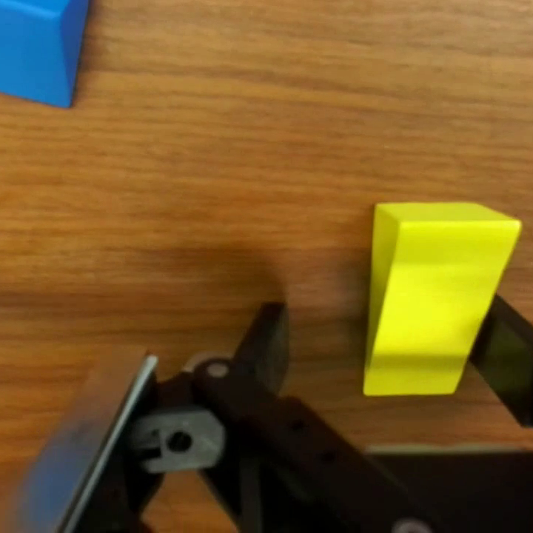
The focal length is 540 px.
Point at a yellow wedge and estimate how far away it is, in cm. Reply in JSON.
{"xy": [437, 303], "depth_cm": 15.1}
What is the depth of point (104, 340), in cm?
17.7
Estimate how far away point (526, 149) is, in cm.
16.7
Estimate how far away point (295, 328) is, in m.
0.177
